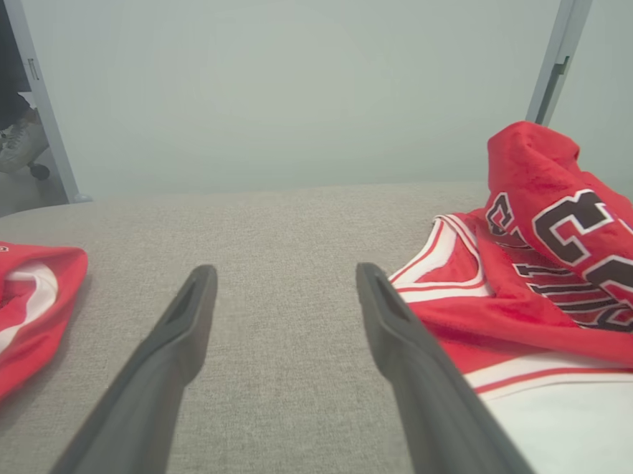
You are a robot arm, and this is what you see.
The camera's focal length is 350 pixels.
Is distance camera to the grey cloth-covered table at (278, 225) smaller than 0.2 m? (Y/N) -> N
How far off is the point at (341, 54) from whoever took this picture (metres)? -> 0.675 m from the camera.
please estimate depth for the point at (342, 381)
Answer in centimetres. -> Approximately 20.4 cm.
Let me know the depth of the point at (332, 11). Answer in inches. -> It's about 25.0 in away.
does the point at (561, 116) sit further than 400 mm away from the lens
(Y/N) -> Y
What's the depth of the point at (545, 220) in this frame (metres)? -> I'd estimate 0.251 m.
